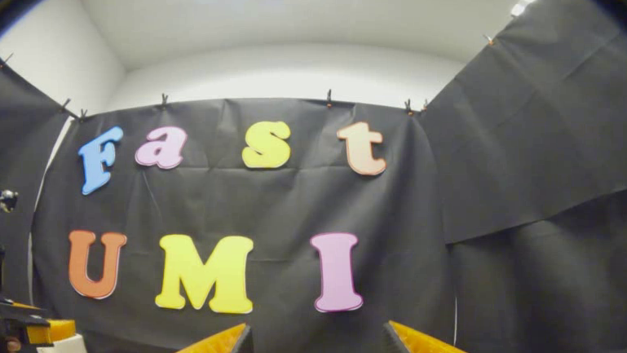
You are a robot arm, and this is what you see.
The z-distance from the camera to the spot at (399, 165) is 42.9 in.
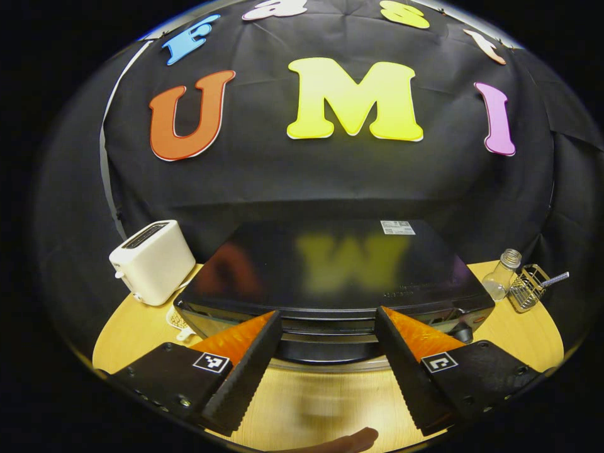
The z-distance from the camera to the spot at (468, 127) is 13.1 in.
